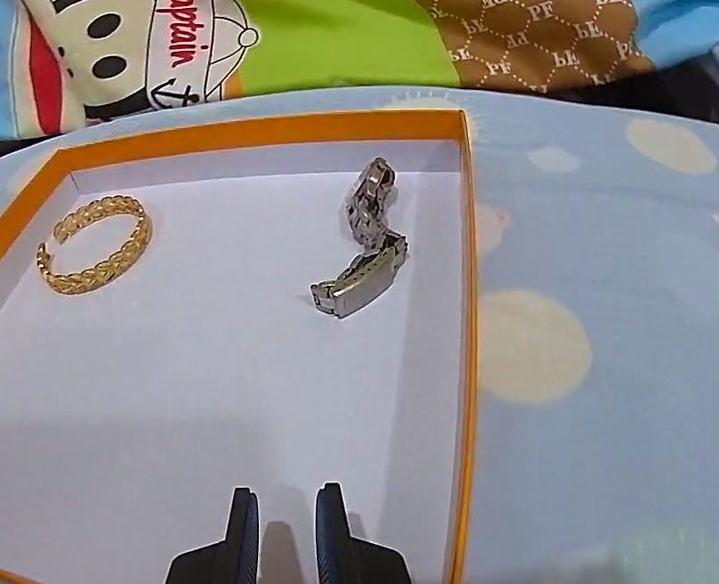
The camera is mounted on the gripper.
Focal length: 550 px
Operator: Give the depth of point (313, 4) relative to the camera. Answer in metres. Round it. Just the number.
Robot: 0.38
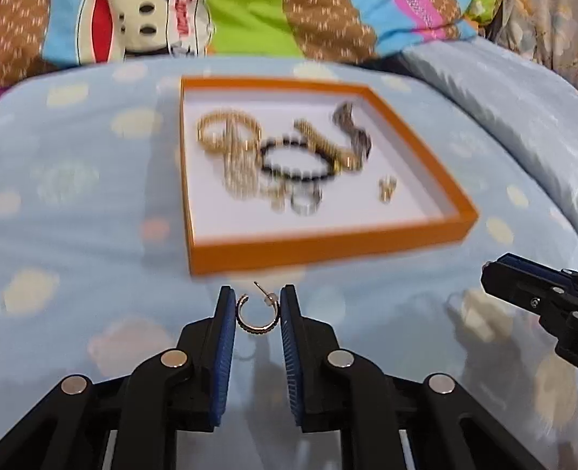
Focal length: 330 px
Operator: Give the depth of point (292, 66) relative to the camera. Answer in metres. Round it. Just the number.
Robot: 0.41
